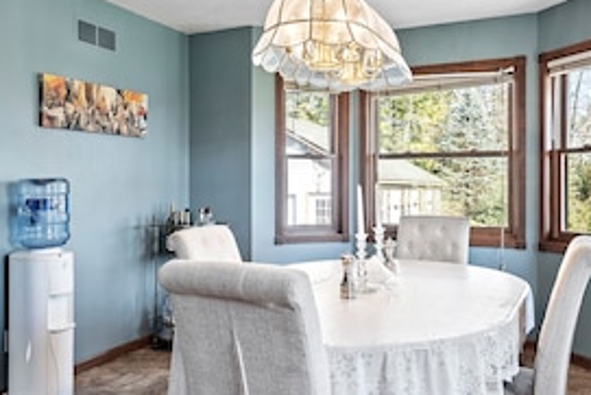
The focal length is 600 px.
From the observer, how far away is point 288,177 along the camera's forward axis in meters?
4.94

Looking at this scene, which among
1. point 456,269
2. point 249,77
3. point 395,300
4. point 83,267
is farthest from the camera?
point 249,77

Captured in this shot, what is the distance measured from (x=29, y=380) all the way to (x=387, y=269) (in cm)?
205

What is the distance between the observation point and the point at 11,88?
11.2 ft

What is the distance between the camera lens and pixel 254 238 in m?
4.65

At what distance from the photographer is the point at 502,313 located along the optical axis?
2090mm

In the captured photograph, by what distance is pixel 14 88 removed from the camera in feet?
11.2

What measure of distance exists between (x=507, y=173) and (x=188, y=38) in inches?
108

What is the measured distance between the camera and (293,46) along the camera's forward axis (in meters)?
2.44

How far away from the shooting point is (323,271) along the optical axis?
2.97 meters

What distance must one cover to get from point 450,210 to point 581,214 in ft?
3.13

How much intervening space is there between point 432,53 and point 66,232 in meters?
3.01

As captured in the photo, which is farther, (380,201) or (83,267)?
(380,201)

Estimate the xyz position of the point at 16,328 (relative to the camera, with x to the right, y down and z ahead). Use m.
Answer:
(-1.51, 0.71, 3.26)

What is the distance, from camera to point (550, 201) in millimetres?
4327

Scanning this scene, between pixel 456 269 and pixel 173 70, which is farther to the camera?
pixel 173 70

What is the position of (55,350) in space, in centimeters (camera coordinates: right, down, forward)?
(-132, 84, 332)

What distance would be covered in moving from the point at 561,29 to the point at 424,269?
222 cm

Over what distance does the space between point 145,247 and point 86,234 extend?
0.63m

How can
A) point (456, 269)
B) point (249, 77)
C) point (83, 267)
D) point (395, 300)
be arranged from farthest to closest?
point (249, 77) > point (83, 267) > point (456, 269) > point (395, 300)

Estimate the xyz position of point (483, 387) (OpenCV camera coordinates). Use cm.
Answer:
(57, 58, 186)

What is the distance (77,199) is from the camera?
12.7 feet

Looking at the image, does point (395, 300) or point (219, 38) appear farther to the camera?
point (219, 38)
